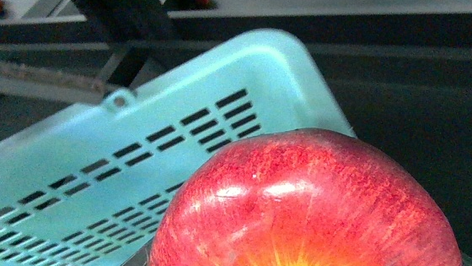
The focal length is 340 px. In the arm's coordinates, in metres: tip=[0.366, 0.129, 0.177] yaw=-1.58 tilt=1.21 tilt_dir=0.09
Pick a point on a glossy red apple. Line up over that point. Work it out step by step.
Glossy red apple: pixel (304, 250)
Spot straight below the gripper: (296, 245)
Error right in the picture ≈ 0.007 m
Error up in the picture ≈ -0.018 m
Picture right, in the arm's axes = (cos(yaw), sin(yaw)) = (cos(-1.58), sin(-1.58)) = (-0.009, -1.000)
Picture up, in the arm's axes = (-sin(yaw), cos(yaw)) = (1.000, -0.009)
Move = error right · picture right + error up · picture up = 0.007 · (-0.009, -1.000) + (-0.018) · (1.000, -0.009) = (-0.018, -0.007) m
Target = tip + move = (0.366, 0.129) + (-0.018, -0.007) = (0.348, 0.122) m
Distance to move = √((-0.018)² + (-0.007)²) = 0.019 m
Lined up before the move (within 0.02 m)? 0.019 < 0.02, so yes
